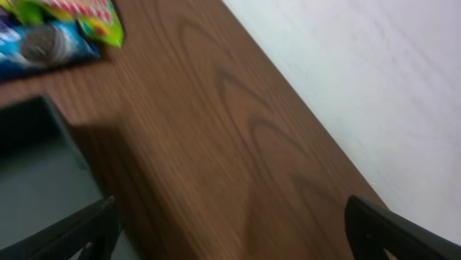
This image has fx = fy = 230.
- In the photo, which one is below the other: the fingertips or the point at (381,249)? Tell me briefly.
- In the photo, the point at (381,249) is below the fingertips.
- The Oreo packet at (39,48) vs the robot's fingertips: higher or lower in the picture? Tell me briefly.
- The Oreo packet at (39,48) is higher in the picture.
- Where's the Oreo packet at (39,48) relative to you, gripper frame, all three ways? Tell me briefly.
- Looks like 8.4 in left, 1.8 in up and 7.9 in forward.
